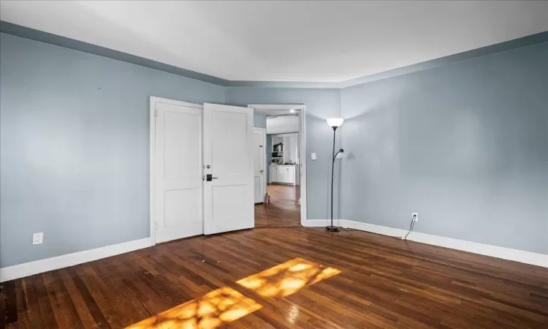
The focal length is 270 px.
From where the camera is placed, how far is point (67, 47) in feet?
10.4

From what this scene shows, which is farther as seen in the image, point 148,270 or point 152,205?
point 152,205

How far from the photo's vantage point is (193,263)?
10.6 ft

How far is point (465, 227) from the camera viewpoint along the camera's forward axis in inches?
143

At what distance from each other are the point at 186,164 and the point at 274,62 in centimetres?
205

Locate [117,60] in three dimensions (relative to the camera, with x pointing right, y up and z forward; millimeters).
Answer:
(-2085, 1385, 3596)

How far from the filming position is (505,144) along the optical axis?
132 inches

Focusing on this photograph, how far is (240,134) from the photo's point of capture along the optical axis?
188 inches

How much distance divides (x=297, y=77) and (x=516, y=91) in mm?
2866

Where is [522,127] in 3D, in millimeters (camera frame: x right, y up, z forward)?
(2975, 441, 3232)

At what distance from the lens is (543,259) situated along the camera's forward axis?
3.08 metres

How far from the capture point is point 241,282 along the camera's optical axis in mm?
2703

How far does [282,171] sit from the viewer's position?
13.0 meters

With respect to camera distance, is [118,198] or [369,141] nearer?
[118,198]

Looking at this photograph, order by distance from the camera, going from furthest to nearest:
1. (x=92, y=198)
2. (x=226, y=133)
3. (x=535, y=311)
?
(x=226, y=133) → (x=92, y=198) → (x=535, y=311)

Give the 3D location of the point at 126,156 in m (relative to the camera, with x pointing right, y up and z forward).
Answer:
(-2.01, 0.11, 3.66)

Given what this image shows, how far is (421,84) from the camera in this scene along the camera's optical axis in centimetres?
403

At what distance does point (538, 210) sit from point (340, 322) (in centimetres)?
287

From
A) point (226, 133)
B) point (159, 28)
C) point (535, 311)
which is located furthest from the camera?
point (226, 133)

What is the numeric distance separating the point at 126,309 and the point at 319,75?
12.9 feet

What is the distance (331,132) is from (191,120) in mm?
2469

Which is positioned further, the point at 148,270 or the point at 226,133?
the point at 226,133

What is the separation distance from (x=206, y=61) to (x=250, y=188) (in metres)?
2.24
